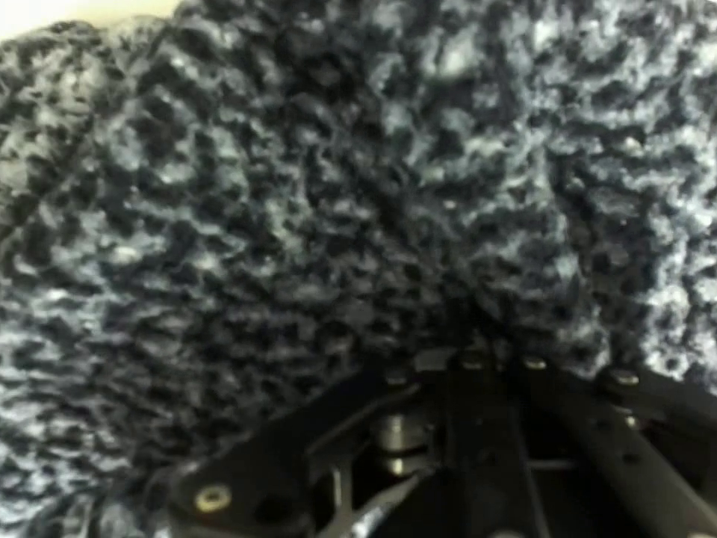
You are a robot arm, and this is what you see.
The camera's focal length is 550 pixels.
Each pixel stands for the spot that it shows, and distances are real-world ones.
How much distance lies between the spot at pixel (432, 436) and the spot at pixel (228, 465), point to point? 50 millimetres
Determine whether the spot at pixel (540, 480) or the spot at pixel (432, 436) is closer to the camera. The spot at pixel (540, 480)
What's the distance from my viewpoint to the spot at pixel (228, 465)? 94 millimetres
How far is the spot at pixel (632, 471) from me, looking through this camera? 85 millimetres
